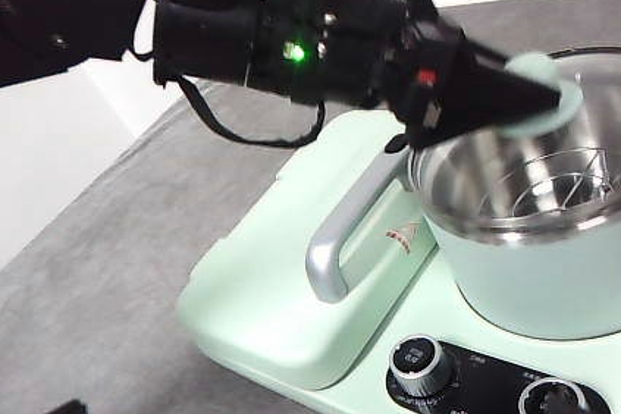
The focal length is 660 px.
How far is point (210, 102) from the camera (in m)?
0.991
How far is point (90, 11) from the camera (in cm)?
29.7
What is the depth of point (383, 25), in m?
0.314
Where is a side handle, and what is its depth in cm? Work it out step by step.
Location: (325, 273)
Endpoints: (314, 291), (395, 153)
Size in pixels = sqrt((395 - 314)^2 + (291 - 153)^2) = 160 px
Actual size ≈ 11.3 cm
Distance = focal length * actual size / size in pixels = 660 * 11.3 / 160 = 46.6 cm
